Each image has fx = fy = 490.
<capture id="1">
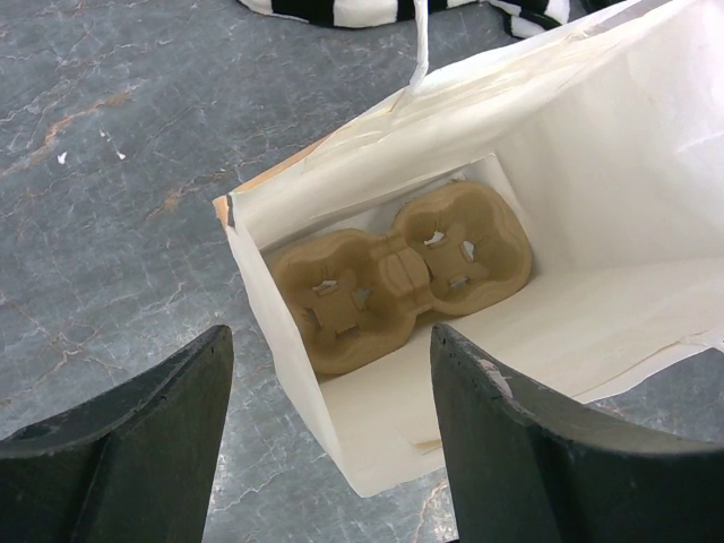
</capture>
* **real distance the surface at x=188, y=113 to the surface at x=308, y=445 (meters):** 0.304
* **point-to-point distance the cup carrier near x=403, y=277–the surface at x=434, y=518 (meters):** 0.217
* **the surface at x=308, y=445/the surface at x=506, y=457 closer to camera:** surface at x=506, y=457
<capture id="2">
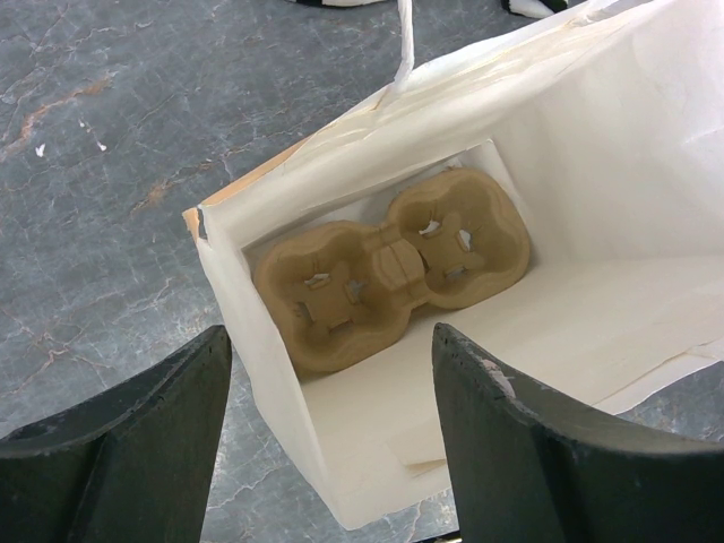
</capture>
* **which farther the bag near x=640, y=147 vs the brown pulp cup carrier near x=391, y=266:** brown pulp cup carrier
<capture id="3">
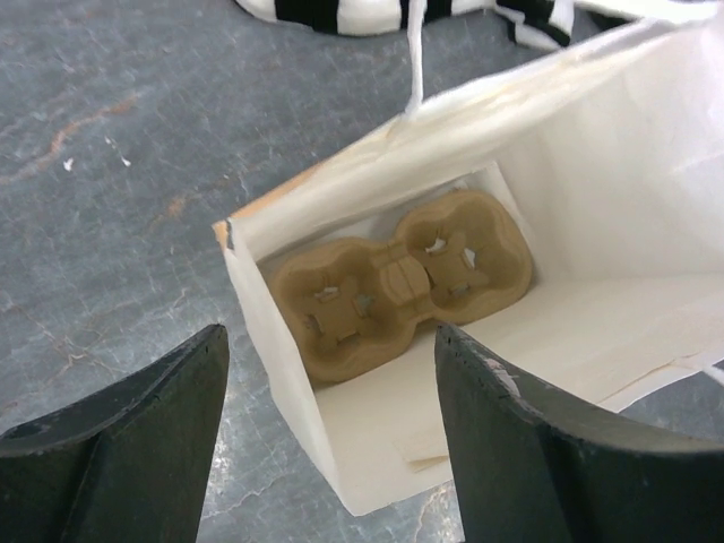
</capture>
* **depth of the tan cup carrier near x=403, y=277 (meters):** 0.396
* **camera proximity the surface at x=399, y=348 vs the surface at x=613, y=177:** surface at x=613, y=177
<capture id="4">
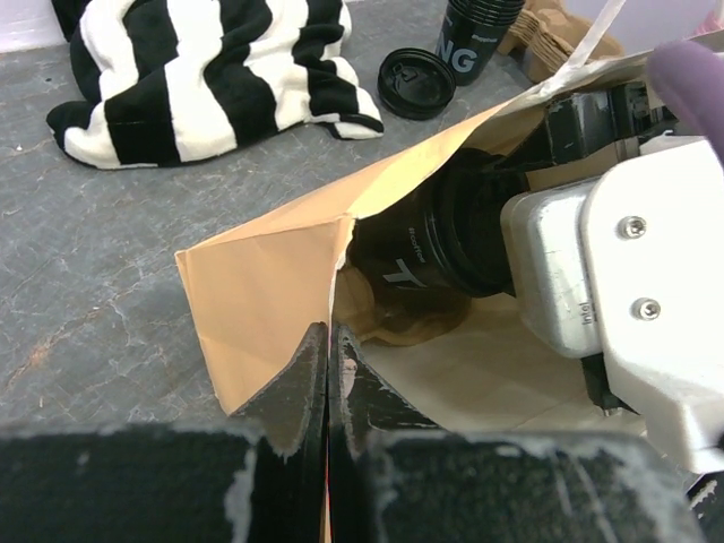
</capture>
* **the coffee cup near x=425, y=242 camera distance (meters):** 0.278
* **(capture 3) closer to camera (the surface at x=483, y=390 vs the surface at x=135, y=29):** surface at x=483, y=390
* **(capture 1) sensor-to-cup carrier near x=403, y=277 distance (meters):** 0.386
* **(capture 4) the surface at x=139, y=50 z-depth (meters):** 0.466
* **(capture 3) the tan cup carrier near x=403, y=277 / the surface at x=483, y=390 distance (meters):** 0.296
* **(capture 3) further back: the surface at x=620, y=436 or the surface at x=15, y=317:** surface at x=15, y=317
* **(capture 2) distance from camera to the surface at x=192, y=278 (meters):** 0.395
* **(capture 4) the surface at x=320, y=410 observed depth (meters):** 0.089
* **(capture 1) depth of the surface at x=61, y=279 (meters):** 0.387
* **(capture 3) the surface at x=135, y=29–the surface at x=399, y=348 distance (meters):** 0.359
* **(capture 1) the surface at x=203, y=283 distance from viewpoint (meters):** 0.408
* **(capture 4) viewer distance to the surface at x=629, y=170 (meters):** 0.113
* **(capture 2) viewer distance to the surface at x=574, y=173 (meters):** 0.304
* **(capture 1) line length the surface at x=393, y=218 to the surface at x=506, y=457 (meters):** 0.360
